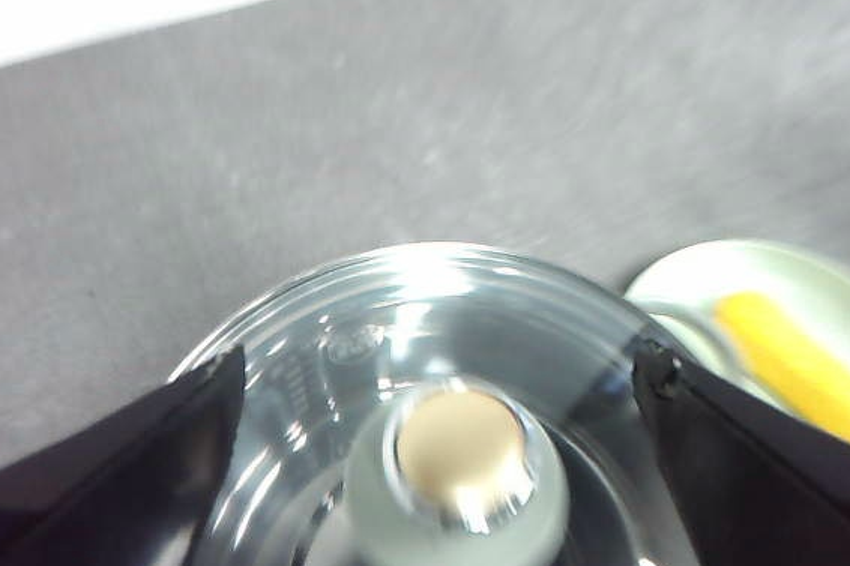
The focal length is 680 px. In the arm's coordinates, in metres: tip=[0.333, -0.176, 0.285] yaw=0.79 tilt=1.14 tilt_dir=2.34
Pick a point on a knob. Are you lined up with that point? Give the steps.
Knob: at (458, 475)
Spot straight below the gripper: (431, 553)
Offset right in the image ≈ 0.008 m
Offset up in the image ≈ 0.013 m
Image right, in the arm's axes = (cos(yaw), sin(yaw)) = (cos(0.79), sin(0.79)) = (0.704, 0.710)
Image up, in the arm's axes = (-sin(yaw), cos(yaw)) = (-0.710, 0.704)
Move = offset right · image right + offset up · image up = 0.008 · (0.704, 0.710) + 0.013 · (-0.710, 0.704) = (-0.004, 0.015) m
New position = tip + move = (0.333, -0.176) + (-0.004, 0.015) = (0.329, -0.161) m
Length of the move = √((-0.004)² + 0.015²) = 0.016 m
Lined up (within 0.02 m)? 0.016 < 0.02, so yes
